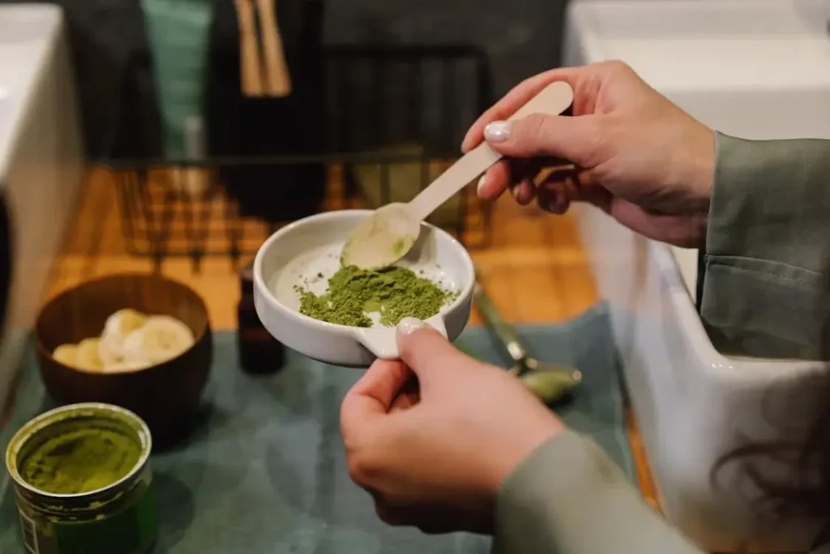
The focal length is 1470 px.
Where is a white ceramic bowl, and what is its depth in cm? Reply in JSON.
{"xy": [323, 259], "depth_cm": 84.4}
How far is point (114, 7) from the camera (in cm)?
111.3
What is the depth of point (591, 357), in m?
0.986
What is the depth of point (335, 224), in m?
0.847
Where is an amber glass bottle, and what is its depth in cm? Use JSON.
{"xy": [254, 333], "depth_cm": 96.0}
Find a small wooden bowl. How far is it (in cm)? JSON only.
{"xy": [136, 387], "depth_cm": 86.6}
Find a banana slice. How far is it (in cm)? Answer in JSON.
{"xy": [158, 340], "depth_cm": 91.7}
